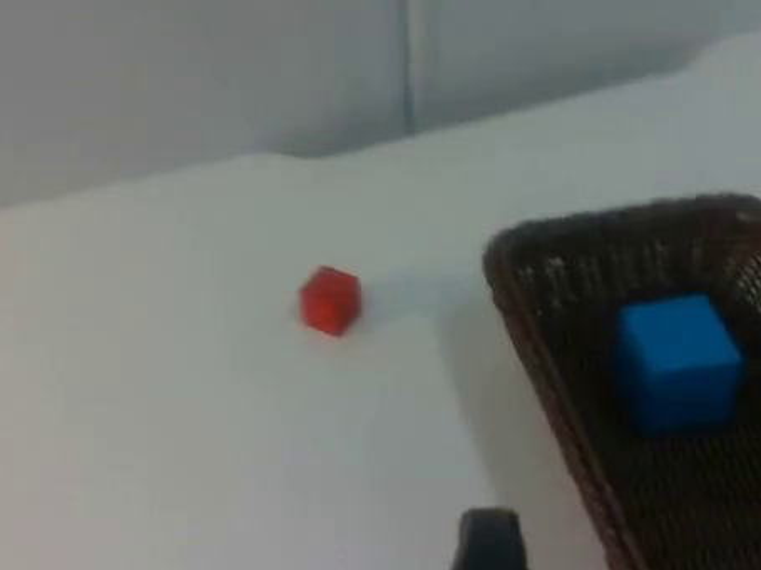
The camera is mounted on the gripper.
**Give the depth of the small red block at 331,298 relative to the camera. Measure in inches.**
24.9 inches

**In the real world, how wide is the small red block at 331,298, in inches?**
1.7 inches

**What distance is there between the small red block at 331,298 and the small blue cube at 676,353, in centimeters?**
21.3 centimeters

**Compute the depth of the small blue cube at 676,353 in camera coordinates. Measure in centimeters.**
53.8 centimeters

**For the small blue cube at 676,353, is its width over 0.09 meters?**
No

